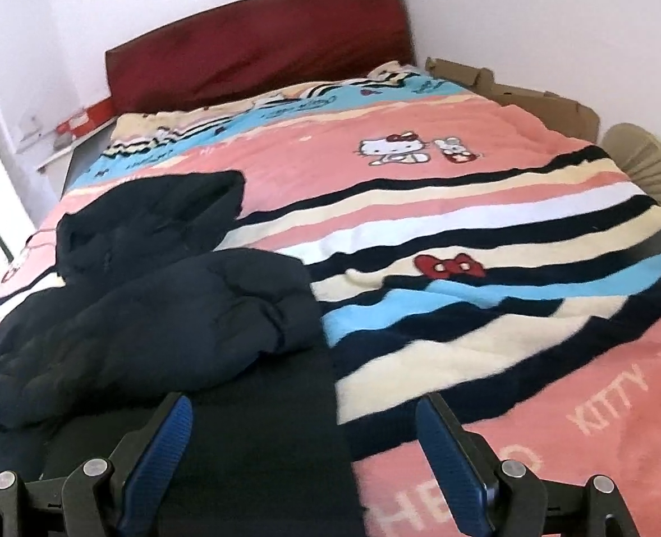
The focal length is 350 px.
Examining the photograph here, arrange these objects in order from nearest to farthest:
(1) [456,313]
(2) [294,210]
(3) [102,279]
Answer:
1. (1) [456,313]
2. (3) [102,279]
3. (2) [294,210]

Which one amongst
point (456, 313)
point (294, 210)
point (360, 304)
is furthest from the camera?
point (294, 210)

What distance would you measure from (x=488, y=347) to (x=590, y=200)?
35.7cm

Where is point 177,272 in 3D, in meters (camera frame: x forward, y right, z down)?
(0.320, -0.151, 0.002)

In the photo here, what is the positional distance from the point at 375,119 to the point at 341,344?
768 mm

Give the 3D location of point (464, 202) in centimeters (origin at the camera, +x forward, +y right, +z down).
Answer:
(47.1, 19.4, -9.8)

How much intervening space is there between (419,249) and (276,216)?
24.7 centimetres

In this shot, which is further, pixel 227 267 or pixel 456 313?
pixel 227 267

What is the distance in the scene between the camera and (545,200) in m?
0.434

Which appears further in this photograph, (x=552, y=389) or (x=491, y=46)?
(x=491, y=46)

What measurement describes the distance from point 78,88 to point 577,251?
81.98 inches

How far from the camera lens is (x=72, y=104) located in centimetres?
128.0

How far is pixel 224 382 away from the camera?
0.806 feet

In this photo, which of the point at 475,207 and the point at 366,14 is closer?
the point at 475,207

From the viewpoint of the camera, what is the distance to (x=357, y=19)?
126.5cm

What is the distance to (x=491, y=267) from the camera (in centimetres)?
35.3

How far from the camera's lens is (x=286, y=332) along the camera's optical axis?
0.267m

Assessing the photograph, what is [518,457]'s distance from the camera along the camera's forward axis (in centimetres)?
16.6

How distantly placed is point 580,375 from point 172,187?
607 millimetres

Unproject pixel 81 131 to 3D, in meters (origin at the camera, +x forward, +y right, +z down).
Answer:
(1.207, -1.118, -0.675)

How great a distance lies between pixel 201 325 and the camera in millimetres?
270

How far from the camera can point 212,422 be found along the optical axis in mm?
212

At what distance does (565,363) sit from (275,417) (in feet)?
0.742
